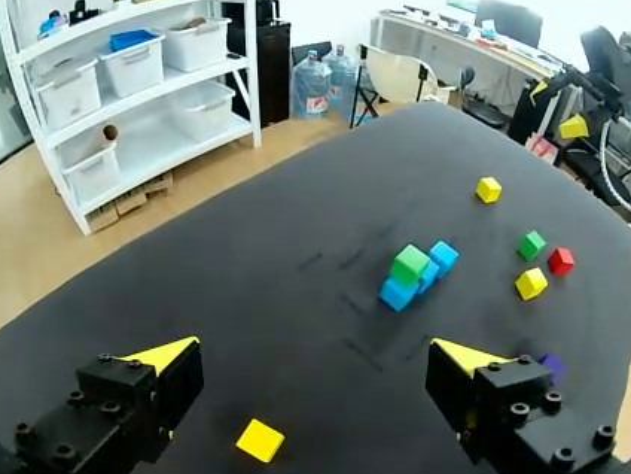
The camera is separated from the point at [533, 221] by forty-six centimetres.
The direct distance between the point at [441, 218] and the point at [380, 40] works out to two hundred fifty-eight centimetres.
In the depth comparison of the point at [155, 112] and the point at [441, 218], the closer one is the point at [441, 218].
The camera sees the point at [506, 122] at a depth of one hundred eighty-six centimetres.
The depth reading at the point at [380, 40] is two hundred thirty-five centimetres.
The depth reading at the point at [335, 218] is forty-four centimetres.
